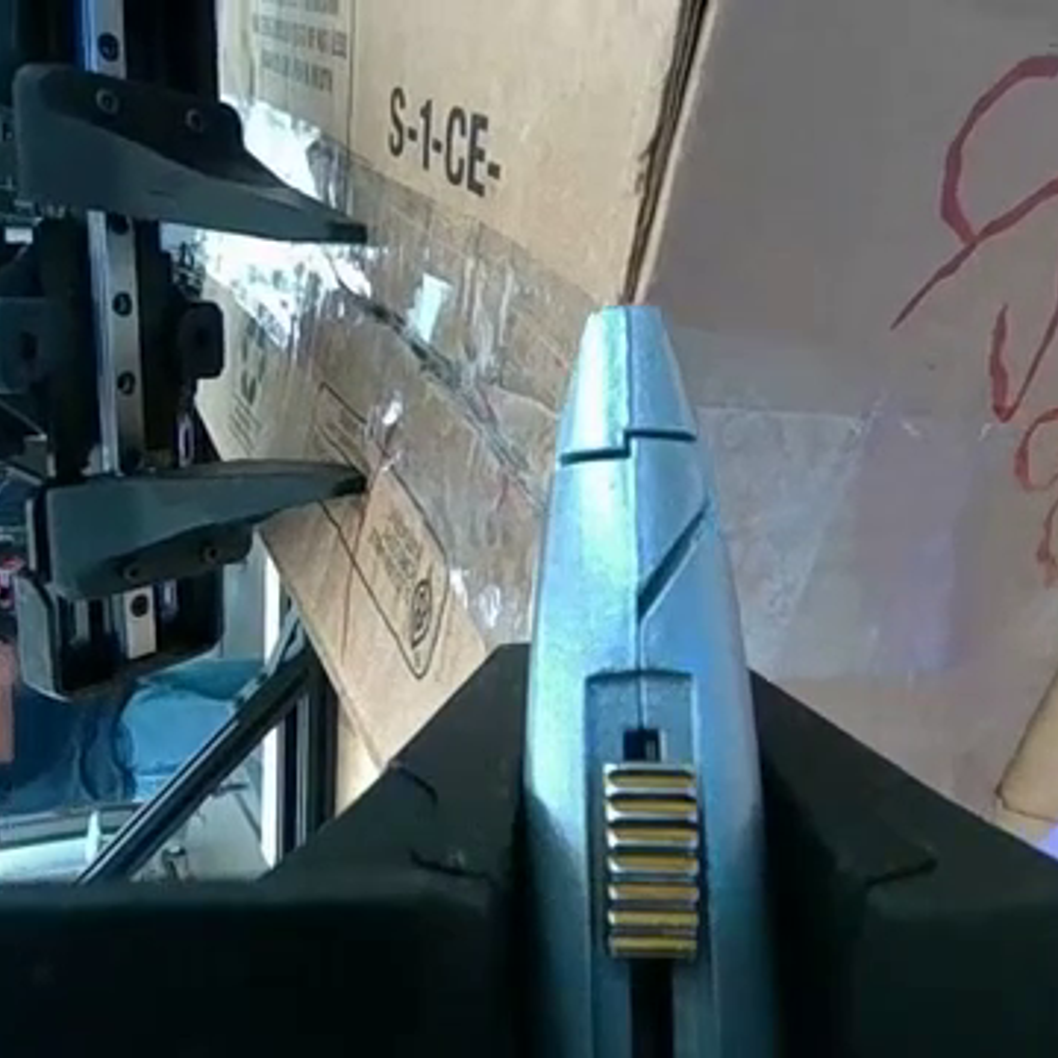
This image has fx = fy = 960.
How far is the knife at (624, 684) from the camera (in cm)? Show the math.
Actual size ≈ 1.7 cm
Edge pixels: (528, 688), (749, 679)
Size in pixels = sqrt((749 - 528)^2 + (688 - 679)^2) = 221 px
Depth = focal length * actual size / size in pixels = 960 * 1.7 / 221 = 7.4 cm
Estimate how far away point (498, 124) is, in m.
0.147
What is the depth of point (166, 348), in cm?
26.4
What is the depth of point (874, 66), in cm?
11.7
